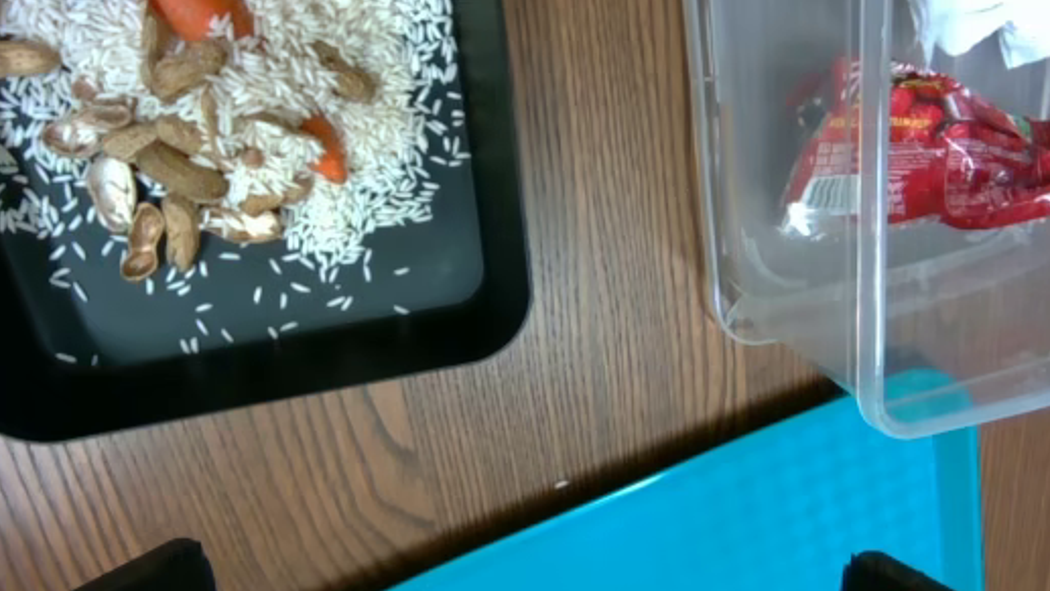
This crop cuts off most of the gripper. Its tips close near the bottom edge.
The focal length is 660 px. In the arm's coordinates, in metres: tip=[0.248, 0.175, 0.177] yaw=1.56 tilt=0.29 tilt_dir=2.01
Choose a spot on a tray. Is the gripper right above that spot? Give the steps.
Tray: at (63, 368)
Where the gripper would land: (409, 280)
Offset right in the picture: about -0.130 m
Offset up in the picture: about -0.027 m
Picture right, in the arm's axes = (cos(yaw), sin(yaw)) = (cos(1.56), sin(1.56)) = (0.011, 1.000)
Picture up, in the arm's axes = (-sin(yaw), cos(yaw)) = (-1.000, 0.011)
Move = offset right * picture right + offset up * picture up = -0.130 * (0.011, 1.000) + (-0.027) * (-1.000, 0.011) = (0.026, -0.130) m
Target = tip + move = (0.248, 0.175) + (0.026, -0.130) = (0.274, 0.045) m
Distance to move = sqrt(0.026^2 + (-0.130)^2) = 0.133 m
Lined up (within 0.02 m)? 0.133 >= 0.02, so no
